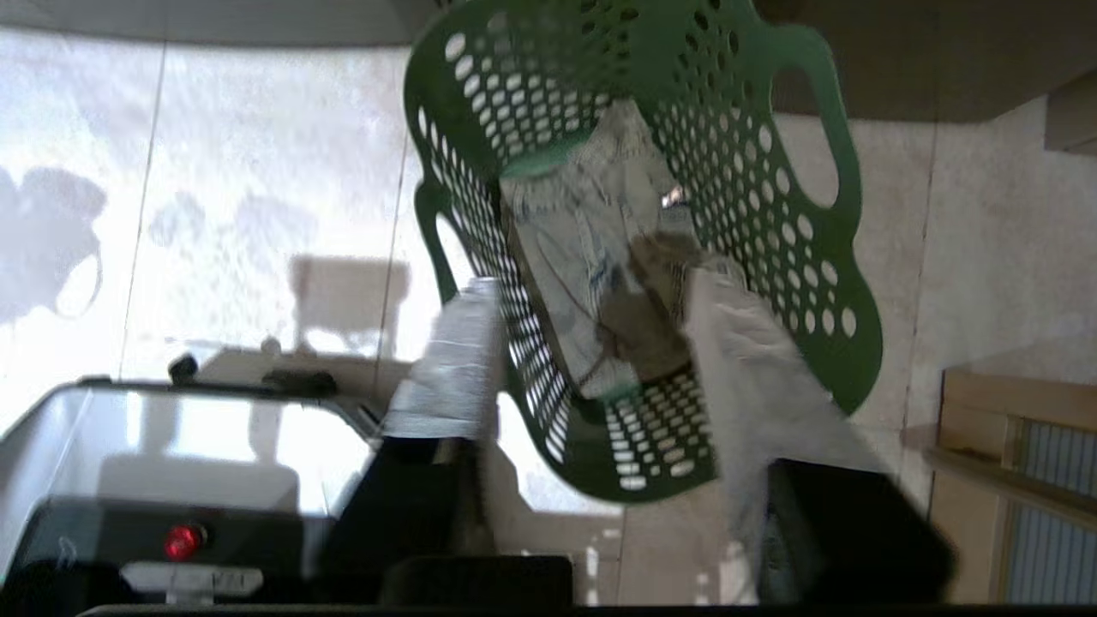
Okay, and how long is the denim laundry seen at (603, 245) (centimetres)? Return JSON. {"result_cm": 28.8}
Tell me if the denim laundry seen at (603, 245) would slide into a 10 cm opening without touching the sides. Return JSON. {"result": false}
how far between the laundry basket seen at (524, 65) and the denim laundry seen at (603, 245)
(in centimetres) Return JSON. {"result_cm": 22.3}
